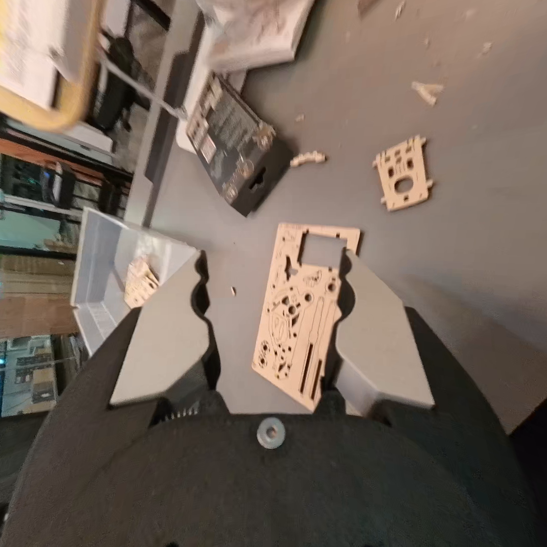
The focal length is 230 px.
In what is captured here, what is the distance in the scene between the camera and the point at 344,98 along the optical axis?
0.701ft

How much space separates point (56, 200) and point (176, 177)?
164.5 centimetres

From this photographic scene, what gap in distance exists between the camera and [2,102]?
0.254 metres

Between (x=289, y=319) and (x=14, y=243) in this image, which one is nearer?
(x=289, y=319)

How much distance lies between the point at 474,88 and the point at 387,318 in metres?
0.180

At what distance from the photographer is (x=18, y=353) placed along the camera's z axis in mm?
4347

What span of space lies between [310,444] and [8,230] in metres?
4.795

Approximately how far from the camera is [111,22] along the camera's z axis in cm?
298.3

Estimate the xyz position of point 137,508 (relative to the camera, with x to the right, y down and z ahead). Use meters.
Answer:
(-0.023, 0.041, 0.040)

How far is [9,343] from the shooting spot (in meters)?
4.462

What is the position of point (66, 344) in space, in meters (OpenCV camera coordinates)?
(-4.078, 1.387, 4.515)

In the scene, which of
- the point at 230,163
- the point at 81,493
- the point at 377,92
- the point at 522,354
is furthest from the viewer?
the point at 230,163

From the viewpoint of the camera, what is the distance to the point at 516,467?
0.155 feet

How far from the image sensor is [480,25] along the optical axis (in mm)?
152

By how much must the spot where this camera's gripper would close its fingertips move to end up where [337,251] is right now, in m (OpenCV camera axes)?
(0.058, -0.004, 0.057)

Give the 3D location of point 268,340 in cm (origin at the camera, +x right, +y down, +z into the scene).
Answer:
(-0.6, 7.4, 25.3)

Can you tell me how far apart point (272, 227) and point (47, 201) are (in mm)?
2099

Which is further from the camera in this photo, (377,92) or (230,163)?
(230,163)

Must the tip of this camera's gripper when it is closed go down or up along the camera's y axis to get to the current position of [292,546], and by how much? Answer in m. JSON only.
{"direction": "down", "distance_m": 0.058}

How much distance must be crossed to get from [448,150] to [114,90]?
6.456ft

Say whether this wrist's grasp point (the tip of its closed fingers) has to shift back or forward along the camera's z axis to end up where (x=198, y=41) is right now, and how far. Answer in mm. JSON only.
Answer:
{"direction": "forward", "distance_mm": 258}

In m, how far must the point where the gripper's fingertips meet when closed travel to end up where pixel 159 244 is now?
0.379

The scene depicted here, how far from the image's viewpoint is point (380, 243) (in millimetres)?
184

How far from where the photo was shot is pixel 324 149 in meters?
0.224

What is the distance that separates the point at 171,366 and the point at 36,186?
4.856m

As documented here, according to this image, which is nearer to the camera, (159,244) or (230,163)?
(230,163)

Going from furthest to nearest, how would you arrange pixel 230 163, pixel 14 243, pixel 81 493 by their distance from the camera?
1. pixel 14 243
2. pixel 230 163
3. pixel 81 493
